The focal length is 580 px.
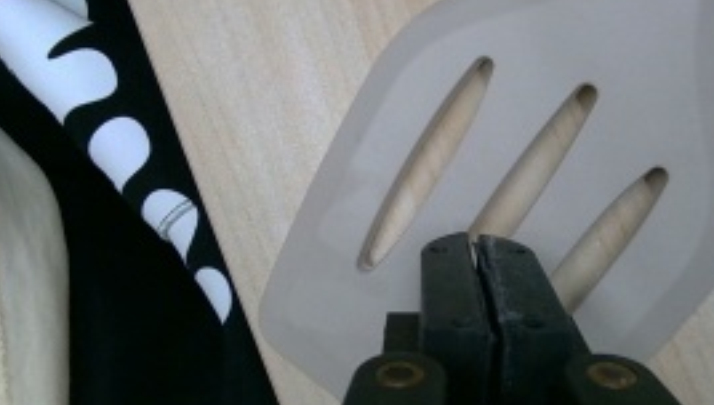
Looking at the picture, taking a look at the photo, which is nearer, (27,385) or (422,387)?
(422,387)

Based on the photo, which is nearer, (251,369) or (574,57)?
(574,57)

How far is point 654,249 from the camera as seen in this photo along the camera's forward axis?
0.334 feet

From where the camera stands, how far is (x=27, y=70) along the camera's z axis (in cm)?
15.6

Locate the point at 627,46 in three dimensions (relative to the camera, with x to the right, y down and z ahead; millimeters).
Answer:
(51, -30, 107)

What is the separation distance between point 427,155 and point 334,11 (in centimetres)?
3.6

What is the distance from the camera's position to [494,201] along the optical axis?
0.324 feet

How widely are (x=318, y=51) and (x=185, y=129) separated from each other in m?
0.034

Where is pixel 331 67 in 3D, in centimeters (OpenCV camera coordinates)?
(-0.5, -2.8, 12.5)

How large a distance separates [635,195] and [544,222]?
0.083 feet

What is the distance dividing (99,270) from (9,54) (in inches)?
2.29

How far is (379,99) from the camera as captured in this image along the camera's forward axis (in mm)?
122

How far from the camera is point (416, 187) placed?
11.2cm

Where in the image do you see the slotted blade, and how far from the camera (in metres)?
(552, 99), 0.111 metres

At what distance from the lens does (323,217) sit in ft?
0.404

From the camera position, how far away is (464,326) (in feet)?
0.241

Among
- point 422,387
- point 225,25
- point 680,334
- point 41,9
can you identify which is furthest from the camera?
point 41,9

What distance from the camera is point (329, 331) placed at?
10.4cm
